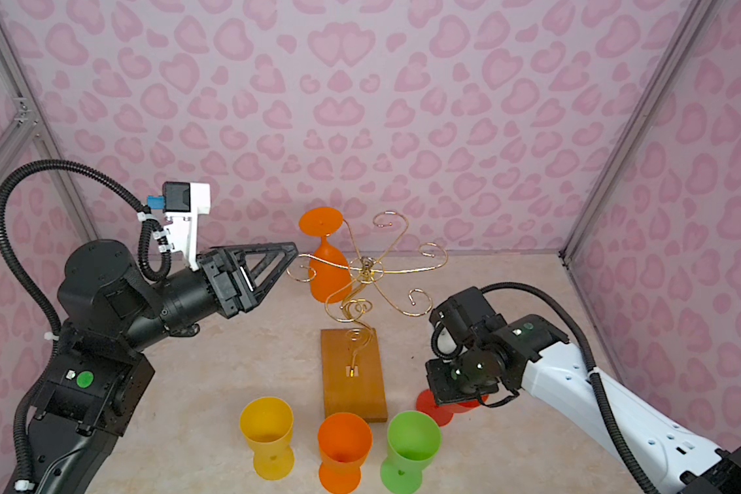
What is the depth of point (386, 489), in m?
0.866
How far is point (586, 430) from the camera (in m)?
0.517
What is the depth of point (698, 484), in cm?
41.9
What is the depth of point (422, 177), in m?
1.093
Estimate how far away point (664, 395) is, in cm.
95.9
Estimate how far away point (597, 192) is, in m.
1.107
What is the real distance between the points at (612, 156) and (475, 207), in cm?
29.2
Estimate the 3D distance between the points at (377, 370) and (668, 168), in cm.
68.2
